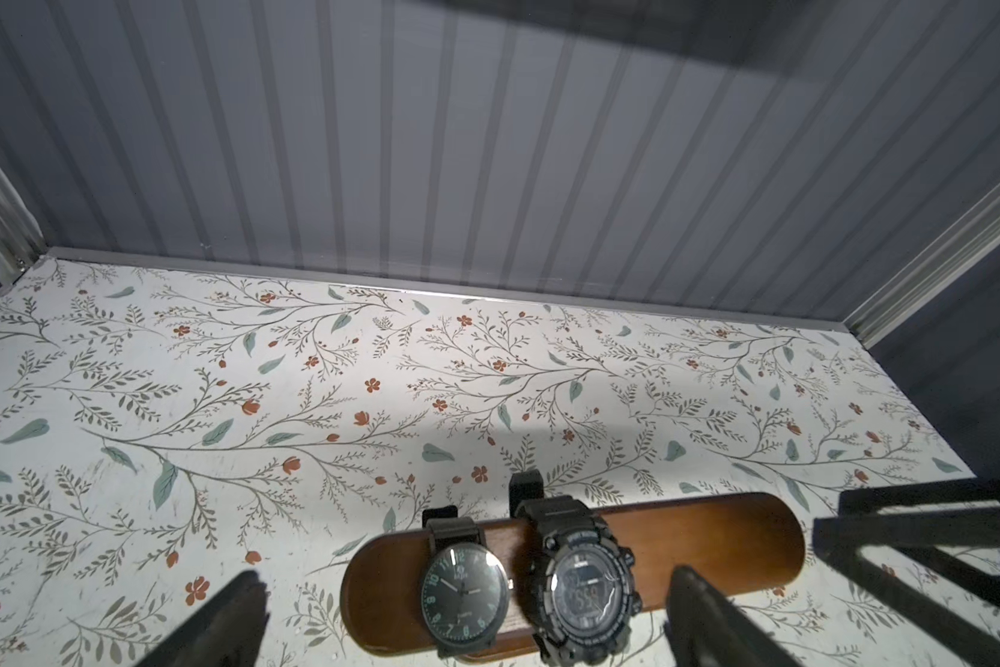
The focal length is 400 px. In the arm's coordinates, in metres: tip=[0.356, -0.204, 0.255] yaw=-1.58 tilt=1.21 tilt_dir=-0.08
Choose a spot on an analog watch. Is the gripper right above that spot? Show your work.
Analog watch: at (464, 593)
Going straight down, the gripper lands at: (418, 656)
Error right in the image ≈ 0.017 m
Error up in the image ≈ 0.019 m
Image right, in the arm's axes = (cos(yaw), sin(yaw)) = (cos(-1.58), sin(-1.58)) = (-0.009, -1.000)
Image up, in the arm's axes = (-sin(yaw), cos(yaw)) = (1.000, -0.009)
Move = error right × image right + error up × image up = 0.017 × (-0.009, -1.000) + 0.019 × (1.000, -0.009) = (0.019, -0.017) m
Goal = tip + move = (0.356, -0.204) + (0.019, -0.017) = (0.375, -0.221) m
Length of the move = √(0.019² + (-0.017)²) = 0.025 m
Lined up (within 0.02 m)? 0.025 ≥ 0.02, so no
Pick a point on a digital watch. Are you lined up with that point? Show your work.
Digital watch: at (587, 593)
Going straight down, the gripper lands at: (418, 656)
Error right in the image ≈ 0.069 m
Error up in the image ≈ 0.020 m
Image right, in the arm's axes = (cos(yaw), sin(yaw)) = (cos(-1.58), sin(-1.58)) = (-0.009, -1.000)
Image up, in the arm's axes = (-sin(yaw), cos(yaw)) = (1.000, -0.009)
Move = error right × image right + error up × image up = 0.069 × (-0.009, -1.000) + 0.020 × (1.000, -0.009) = (0.019, -0.069) m
Goal = tip + move = (0.356, -0.204) + (0.019, -0.069) = (0.375, -0.273) m
Length of the move = √(0.019² + (-0.069)²) = 0.072 m
Lined up (within 0.02 m)? 0.072 ≥ 0.02, so no
